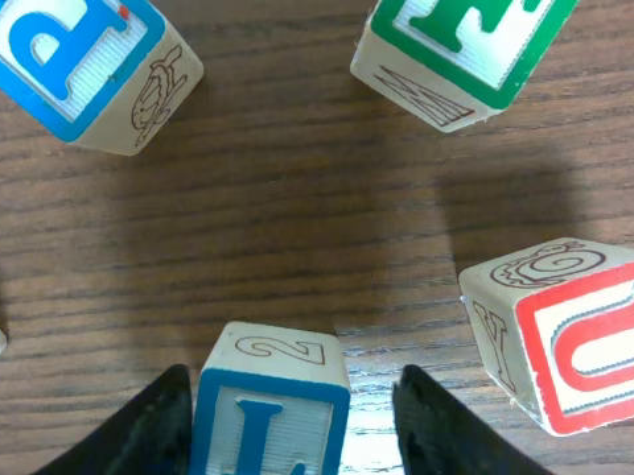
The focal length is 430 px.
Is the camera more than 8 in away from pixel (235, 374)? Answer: nope
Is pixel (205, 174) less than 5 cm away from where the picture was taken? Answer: nope
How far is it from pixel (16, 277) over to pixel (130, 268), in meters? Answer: 0.031 m
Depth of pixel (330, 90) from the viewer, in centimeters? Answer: 10.8 cm
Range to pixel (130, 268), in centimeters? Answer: 11.0 cm
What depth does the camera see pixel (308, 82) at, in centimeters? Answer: 10.8 cm
